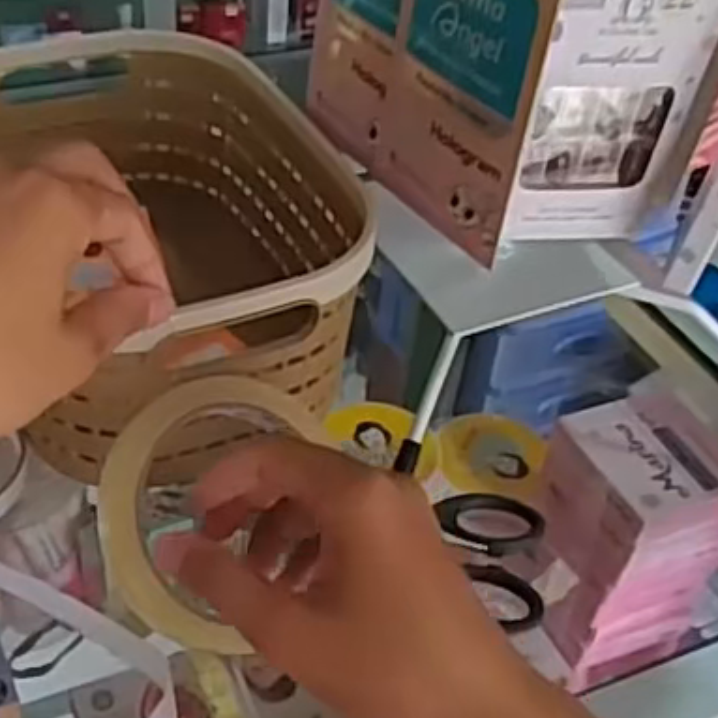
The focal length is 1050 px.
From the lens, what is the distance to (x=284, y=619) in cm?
31.0

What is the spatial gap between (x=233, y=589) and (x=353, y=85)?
0.242 m

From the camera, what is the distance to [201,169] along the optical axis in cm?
54.3

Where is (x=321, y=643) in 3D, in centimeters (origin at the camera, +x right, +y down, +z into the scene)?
(-1.1, 8.4, 30.7)

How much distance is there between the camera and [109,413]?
1.315 feet

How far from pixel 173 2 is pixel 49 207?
158.8 centimetres

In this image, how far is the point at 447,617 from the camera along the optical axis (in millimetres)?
308

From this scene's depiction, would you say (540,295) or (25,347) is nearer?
(25,347)

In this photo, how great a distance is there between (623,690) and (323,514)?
0.463 feet

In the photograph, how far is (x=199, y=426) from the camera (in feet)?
1.384

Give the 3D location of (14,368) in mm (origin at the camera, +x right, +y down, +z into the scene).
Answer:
(-95, 3, 284)

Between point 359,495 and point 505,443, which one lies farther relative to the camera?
point 505,443

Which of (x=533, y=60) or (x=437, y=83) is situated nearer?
(x=533, y=60)

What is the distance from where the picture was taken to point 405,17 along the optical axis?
41.8cm

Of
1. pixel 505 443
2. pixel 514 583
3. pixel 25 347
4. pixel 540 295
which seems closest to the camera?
pixel 25 347

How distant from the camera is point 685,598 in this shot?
602mm

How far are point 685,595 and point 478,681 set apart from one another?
338 millimetres

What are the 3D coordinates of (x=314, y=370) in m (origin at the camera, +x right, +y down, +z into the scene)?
(-0.019, 0.005, 0.431)

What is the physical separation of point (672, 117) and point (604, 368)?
1.036 ft

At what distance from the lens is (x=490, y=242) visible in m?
0.419

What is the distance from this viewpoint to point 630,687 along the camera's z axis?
0.384 m

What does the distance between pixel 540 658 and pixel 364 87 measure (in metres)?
0.345

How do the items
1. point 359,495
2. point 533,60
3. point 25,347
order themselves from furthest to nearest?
point 533,60 → point 359,495 → point 25,347
